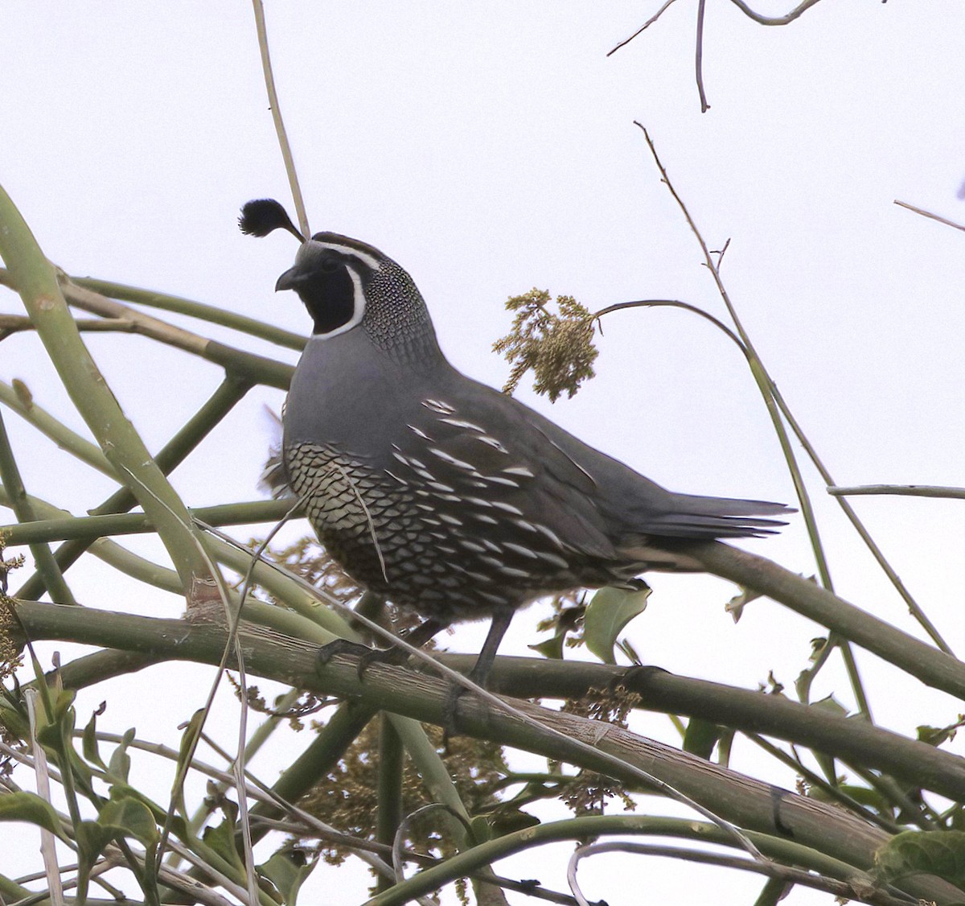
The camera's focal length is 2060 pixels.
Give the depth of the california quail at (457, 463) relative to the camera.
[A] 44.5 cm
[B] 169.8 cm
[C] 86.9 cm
C
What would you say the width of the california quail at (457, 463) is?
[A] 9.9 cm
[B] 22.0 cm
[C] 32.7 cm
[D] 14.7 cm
A
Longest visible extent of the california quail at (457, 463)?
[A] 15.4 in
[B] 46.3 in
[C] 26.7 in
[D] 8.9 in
D
